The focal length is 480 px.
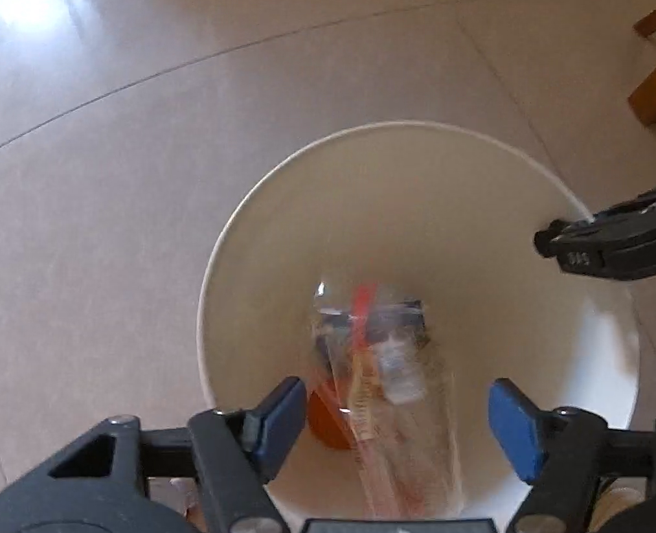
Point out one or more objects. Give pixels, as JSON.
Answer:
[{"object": "white bin", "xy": [248, 239]}, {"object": "clear wrapper", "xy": [387, 388]}]

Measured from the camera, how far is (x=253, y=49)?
694 millimetres

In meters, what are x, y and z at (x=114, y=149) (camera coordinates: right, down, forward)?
(-0.319, -0.168, 0.651)

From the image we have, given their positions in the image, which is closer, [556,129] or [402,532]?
[402,532]

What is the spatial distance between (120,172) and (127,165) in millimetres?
15

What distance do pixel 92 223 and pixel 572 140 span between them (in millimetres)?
702

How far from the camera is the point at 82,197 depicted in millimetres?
630

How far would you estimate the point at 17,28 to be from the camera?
79.4 cm

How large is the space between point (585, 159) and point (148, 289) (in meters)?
0.629

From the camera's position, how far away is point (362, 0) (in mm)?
722

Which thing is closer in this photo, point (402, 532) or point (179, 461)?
point (402, 532)

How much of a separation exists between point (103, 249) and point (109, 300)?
2.91 inches

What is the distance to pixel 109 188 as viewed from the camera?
2.066ft

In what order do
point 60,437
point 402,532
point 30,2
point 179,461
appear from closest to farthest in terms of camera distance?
point 402,532 < point 179,461 < point 60,437 < point 30,2

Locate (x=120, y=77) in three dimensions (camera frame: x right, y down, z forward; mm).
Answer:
(-348, -302, 695)

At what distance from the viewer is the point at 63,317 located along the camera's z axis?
1.878ft

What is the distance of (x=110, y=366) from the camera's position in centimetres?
54.4

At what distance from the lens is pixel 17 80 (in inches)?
28.79
